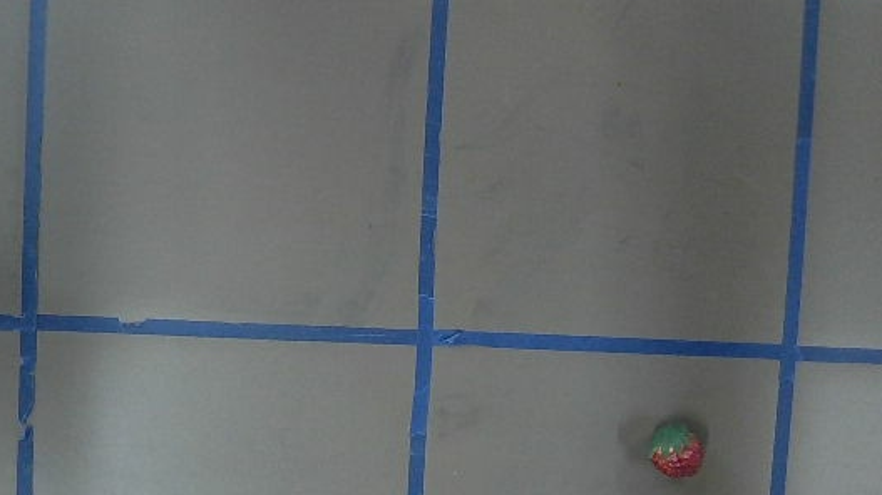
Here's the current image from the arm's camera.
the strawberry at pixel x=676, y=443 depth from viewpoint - 47.1 cm
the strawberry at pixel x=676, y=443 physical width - 3.0 cm
